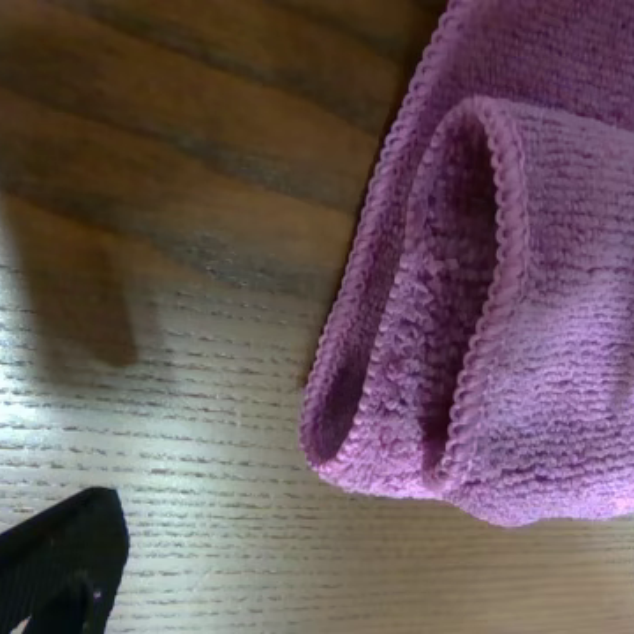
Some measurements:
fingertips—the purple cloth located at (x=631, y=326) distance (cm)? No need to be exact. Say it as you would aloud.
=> six centimetres
